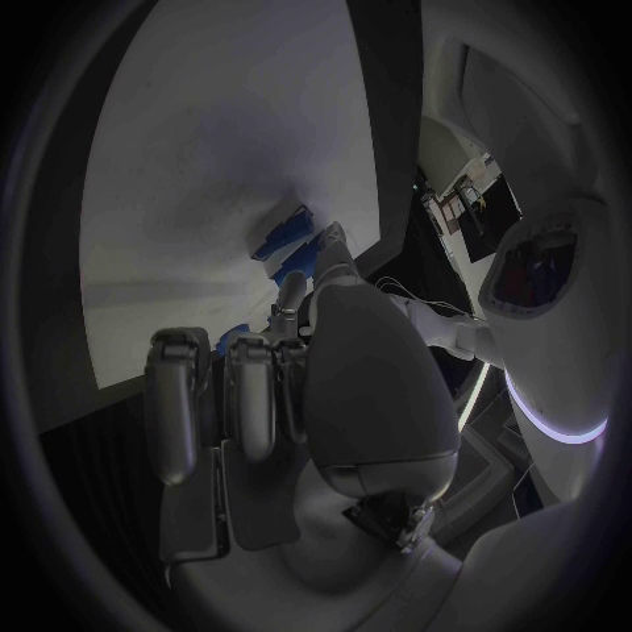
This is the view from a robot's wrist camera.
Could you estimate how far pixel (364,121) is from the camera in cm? 8.8 cm
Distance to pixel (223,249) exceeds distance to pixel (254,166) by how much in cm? 4.2 cm
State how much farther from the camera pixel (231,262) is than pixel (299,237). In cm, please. 2.0 cm
